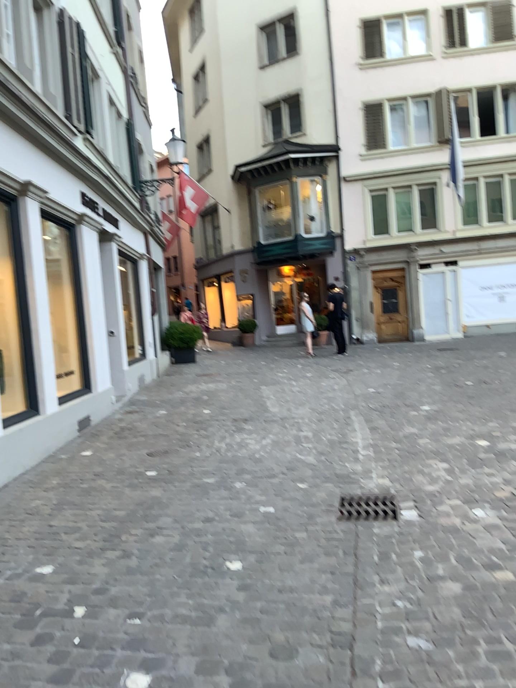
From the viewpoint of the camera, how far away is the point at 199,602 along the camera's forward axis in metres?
2.57

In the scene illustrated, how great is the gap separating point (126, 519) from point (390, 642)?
80.0 inches

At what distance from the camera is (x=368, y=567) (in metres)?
2.84

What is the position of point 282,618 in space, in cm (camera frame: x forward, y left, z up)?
(241, -11, -118)

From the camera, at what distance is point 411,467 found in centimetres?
442

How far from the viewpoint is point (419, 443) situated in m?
4.98

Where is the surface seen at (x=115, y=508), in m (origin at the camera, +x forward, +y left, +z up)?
(3.92, 0.97, -1.17)

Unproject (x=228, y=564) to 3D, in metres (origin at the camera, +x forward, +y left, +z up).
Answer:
(2.95, 0.15, -1.17)

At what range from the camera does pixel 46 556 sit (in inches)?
125

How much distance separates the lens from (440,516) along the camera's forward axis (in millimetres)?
3426

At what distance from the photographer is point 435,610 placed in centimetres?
238

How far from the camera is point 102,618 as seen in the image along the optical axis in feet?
8.12

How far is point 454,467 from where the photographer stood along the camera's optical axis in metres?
4.29

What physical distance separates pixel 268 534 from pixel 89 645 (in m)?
1.30
